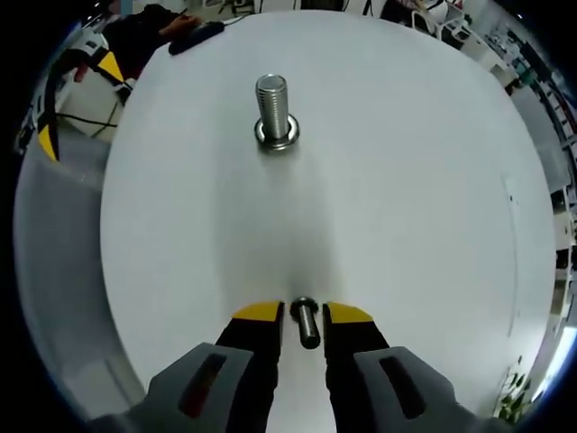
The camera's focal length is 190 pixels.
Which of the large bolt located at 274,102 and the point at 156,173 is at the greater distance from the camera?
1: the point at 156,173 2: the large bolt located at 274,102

1

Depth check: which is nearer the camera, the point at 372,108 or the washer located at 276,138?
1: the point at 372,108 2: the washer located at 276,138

2

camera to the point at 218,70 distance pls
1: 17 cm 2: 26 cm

1

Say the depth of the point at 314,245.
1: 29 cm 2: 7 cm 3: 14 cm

3

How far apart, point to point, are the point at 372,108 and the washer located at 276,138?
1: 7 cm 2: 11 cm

2

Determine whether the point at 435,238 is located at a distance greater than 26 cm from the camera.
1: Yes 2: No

2

